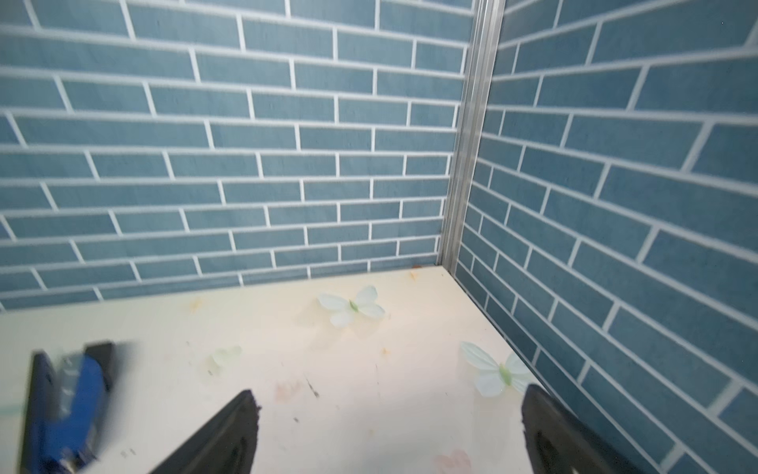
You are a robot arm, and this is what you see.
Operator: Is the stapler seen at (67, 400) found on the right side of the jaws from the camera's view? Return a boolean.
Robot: False
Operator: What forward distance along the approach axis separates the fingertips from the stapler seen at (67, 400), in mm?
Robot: 106 mm forward.
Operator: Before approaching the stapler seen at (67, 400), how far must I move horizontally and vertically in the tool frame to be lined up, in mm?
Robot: 313 mm left and 158 mm down.
